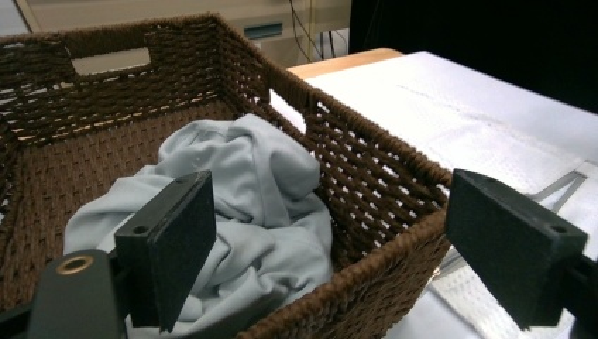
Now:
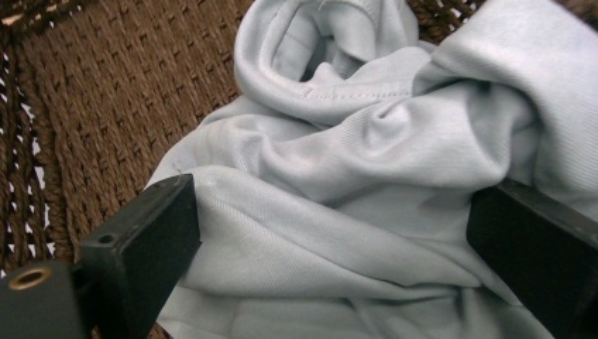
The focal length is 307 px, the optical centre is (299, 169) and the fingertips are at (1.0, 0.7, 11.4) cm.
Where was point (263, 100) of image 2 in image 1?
[170, 164]
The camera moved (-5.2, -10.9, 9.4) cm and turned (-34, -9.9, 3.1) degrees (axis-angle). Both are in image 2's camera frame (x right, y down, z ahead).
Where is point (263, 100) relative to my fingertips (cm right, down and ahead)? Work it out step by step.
Same point in image 1: (170, 164)
Lens distortion: small
Without the rotation = (170, 164) rotated by (34, 9.9, -3.1) degrees = (205, -31)
Parallax in y = -31 - 100 = -131 px
Pixels from centre = -31 - 169 = -200 px
Depth = (focal length * move down - pixels from centre * move ahead) / parallax = (307 * (-10.9) - (-200) * 9.4) / (-131) = (-3346.3 - (-1880)) / (-131) = -1466.3 / (-131) = 11.2 cm
Right of the camera = (x - centre x) * depth / focal length = (263 - 299) * 11.2 / 307 = -1.3 cm
Down from the camera = (y - centre y) * depth / focal length = (100 - 169) * 11.2 / 307 = -2.5 cm
From the fingertips = (right, down, depth) - fingertips = (-1.3, -2.5, 11.2) - (1.0, 0.7, 11.4) = (-2.3, -3.2, -0.2) cm
Between the fingers? no
